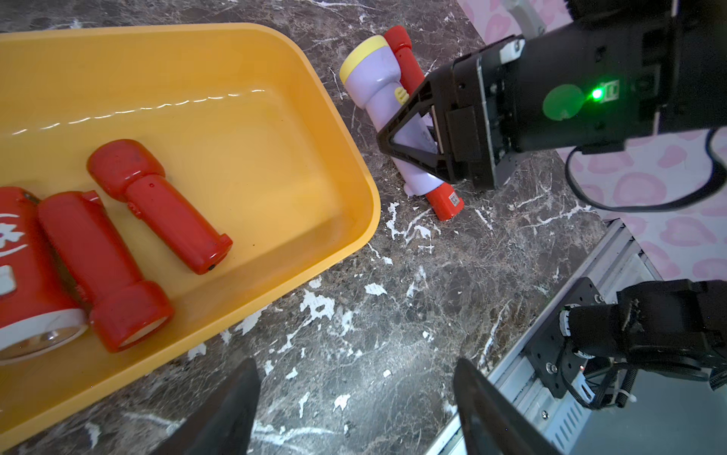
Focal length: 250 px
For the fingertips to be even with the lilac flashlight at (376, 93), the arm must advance 16.1 centimeters.
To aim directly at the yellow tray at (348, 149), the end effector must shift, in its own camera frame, up.
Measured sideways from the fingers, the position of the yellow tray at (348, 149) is 0.8 centimeters to the left.
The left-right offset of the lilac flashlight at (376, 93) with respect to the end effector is 1.6 centimeters to the right.
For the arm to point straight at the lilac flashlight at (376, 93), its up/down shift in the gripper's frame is 8.5 centimeters up.
